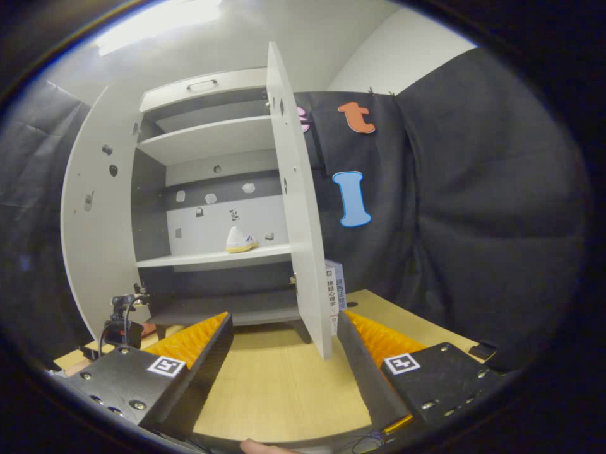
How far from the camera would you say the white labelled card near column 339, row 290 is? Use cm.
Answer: 58.9
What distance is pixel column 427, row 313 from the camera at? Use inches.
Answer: 37.2
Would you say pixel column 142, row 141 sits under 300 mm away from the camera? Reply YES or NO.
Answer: NO.
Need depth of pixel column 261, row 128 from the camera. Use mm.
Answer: 598
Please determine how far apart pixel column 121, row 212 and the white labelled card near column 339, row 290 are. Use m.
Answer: 0.697
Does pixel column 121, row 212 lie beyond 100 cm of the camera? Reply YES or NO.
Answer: NO.
